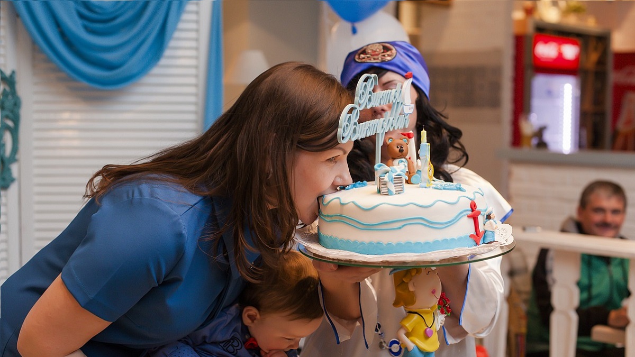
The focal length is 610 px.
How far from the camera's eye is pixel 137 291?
4.21 ft

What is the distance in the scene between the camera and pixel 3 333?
1478 mm

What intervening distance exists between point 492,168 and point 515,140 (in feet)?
6.74

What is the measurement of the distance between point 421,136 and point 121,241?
79cm

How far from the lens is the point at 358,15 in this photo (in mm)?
2971

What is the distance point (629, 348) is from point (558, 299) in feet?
1.15

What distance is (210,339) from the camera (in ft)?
5.21

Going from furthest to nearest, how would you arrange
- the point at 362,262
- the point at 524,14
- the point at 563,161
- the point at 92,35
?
the point at 524,14 → the point at 563,161 → the point at 92,35 → the point at 362,262

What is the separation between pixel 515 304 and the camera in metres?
3.57

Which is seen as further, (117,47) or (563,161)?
(563,161)

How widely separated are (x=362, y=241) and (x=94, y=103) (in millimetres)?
2567

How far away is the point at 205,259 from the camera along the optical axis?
1.41 m

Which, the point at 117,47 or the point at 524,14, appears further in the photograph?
the point at 524,14

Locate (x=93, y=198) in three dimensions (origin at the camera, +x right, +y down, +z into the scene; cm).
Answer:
(-53, 5, 144)

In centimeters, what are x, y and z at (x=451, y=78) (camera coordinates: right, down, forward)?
(136, -102, 620)

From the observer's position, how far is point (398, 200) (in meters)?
1.36

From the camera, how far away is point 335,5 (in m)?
2.98

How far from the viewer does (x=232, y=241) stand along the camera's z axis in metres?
1.42

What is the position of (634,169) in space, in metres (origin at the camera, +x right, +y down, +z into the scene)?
(2.60, -0.07, 5.01)

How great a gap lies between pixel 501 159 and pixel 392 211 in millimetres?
4806

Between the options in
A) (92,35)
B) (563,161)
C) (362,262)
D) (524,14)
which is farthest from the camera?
(524,14)

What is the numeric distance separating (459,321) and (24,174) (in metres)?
2.73

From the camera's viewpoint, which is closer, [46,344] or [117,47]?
[46,344]
